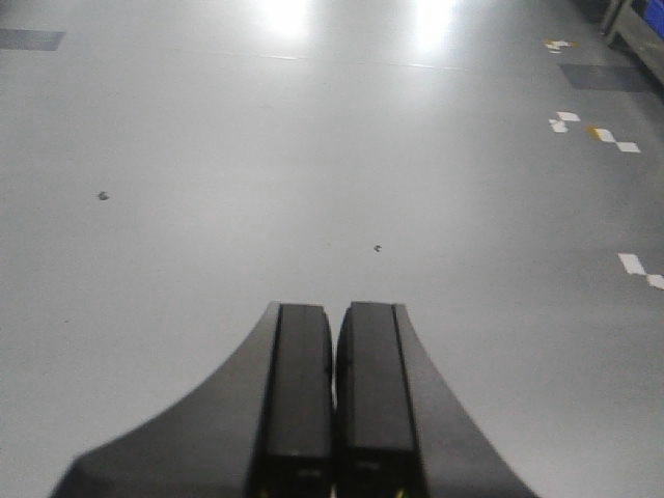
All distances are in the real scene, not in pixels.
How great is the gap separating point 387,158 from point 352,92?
36.8 centimetres

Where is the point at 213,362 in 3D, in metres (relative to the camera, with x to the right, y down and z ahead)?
(-0.240, 0.299, 1.133)

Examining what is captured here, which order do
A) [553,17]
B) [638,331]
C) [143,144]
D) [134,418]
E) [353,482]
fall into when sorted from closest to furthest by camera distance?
[353,482]
[134,418]
[638,331]
[143,144]
[553,17]

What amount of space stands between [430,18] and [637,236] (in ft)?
4.371

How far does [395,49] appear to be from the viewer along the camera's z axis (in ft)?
6.920

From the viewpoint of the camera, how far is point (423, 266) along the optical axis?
4.478 ft

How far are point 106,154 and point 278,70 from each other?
726 millimetres

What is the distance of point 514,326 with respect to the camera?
1.264 metres

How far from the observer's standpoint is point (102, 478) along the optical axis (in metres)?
0.061

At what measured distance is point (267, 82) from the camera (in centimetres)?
188.8

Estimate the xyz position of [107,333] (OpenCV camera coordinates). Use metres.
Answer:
(-0.484, 0.241, 1.163)

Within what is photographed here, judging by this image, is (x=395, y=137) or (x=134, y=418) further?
(x=395, y=137)

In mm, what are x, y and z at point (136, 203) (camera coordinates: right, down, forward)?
(-518, -64, 1435)

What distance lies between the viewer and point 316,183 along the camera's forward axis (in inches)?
60.87

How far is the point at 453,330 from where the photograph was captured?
4.075ft

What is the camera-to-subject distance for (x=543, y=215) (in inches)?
60.27

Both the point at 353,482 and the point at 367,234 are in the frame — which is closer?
the point at 353,482

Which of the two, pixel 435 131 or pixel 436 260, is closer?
pixel 436 260

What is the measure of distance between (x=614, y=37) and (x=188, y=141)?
1857 mm

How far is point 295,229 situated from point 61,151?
2.491 feet

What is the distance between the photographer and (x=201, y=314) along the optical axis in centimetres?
121.2

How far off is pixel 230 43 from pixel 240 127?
1.781ft

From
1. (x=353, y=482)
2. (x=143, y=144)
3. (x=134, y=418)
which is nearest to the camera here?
(x=353, y=482)
